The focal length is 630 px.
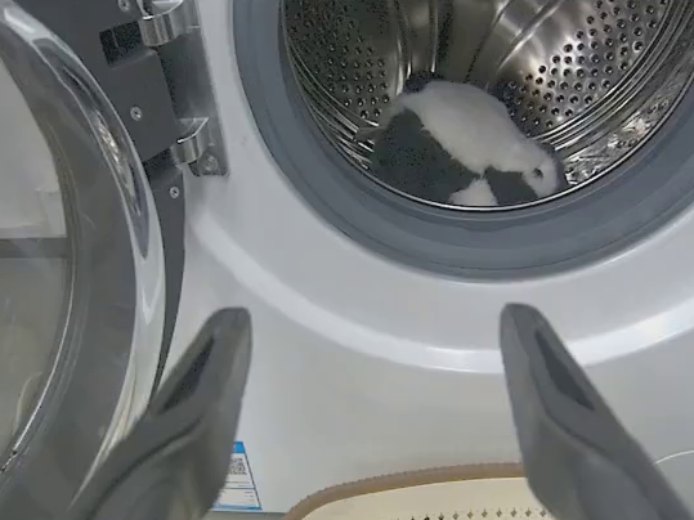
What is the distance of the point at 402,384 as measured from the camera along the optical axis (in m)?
0.515

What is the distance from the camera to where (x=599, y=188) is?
0.464 m

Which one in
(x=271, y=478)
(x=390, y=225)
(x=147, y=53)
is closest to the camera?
(x=147, y=53)

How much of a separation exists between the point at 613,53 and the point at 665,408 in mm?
394

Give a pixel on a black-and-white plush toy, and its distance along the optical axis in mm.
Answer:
(465, 146), 621 mm

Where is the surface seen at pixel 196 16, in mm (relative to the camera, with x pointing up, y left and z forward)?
(148, 91, 393)

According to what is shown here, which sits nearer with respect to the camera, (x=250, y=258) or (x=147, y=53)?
(x=147, y=53)

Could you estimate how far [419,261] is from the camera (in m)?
0.474

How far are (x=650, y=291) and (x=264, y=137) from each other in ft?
0.992

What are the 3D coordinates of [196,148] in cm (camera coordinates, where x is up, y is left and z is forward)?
(7.2, 9.7, 41.7)

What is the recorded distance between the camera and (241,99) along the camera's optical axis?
0.423 m

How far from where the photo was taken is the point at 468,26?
2.387ft

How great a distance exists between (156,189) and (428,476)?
318 millimetres

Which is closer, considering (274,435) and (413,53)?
(274,435)

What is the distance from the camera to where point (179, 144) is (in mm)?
405

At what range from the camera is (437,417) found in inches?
20.95

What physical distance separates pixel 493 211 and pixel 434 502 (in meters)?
0.253

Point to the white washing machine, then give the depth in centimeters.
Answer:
[388, 391], 52.2 centimeters

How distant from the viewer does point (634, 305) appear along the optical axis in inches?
18.23
